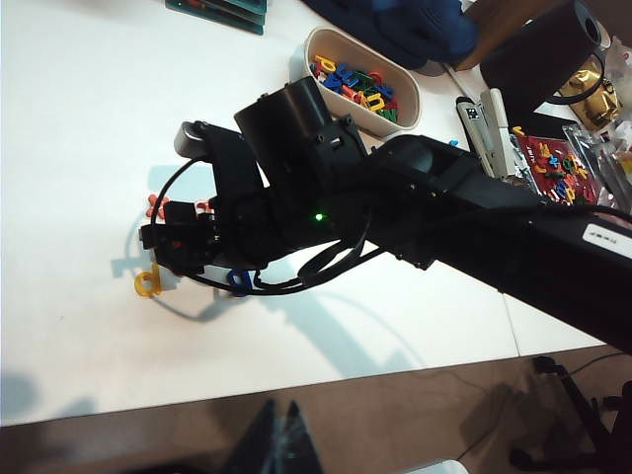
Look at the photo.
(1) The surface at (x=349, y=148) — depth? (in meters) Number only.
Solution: 0.296
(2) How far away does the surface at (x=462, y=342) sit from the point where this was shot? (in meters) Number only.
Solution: 0.605
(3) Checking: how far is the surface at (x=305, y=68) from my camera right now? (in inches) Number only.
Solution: 22.7
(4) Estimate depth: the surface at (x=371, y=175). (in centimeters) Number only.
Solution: 26.8
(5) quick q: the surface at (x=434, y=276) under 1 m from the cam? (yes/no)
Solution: Yes
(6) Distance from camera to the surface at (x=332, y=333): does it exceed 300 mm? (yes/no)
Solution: Yes
